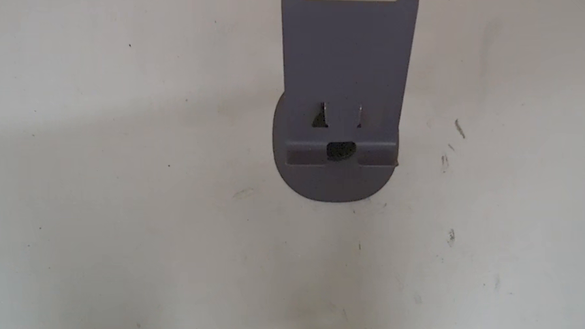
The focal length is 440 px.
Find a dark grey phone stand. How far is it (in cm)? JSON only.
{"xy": [347, 28], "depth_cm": 18.7}
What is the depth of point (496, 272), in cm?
27.9
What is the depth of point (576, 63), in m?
0.30
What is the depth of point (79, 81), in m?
0.28
